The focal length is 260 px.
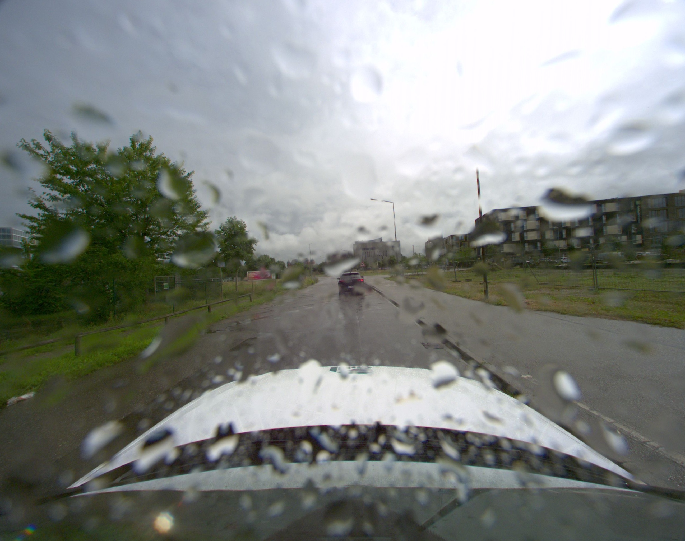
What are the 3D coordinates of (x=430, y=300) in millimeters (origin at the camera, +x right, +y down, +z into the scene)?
(3561, 1340, 11015)

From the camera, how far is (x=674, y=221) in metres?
65.8

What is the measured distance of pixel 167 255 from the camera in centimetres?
1566

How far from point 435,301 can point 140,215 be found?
14965 millimetres

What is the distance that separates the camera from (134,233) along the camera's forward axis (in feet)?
45.4

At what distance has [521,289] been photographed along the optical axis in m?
12.6

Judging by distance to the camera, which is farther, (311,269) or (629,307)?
(311,269)

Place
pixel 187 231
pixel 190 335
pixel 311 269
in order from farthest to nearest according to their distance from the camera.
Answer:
pixel 311 269 → pixel 187 231 → pixel 190 335

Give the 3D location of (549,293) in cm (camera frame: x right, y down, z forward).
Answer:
(863, 102, 1092)

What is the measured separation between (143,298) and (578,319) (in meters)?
15.3

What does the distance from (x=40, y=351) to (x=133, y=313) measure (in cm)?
551

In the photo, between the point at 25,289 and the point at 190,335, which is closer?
the point at 190,335

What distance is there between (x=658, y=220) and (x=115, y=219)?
106697 mm

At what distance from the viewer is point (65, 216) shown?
1168 cm

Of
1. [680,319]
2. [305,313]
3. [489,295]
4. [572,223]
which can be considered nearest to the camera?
[680,319]

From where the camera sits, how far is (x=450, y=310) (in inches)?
332

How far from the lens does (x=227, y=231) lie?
22390 millimetres

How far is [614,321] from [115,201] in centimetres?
1848

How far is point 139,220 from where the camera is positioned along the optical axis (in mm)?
15005

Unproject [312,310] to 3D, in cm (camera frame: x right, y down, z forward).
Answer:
(-148, 174, 1085)

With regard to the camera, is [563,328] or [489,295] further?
[489,295]

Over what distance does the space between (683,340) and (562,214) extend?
86.5 m

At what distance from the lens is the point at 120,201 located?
11708mm
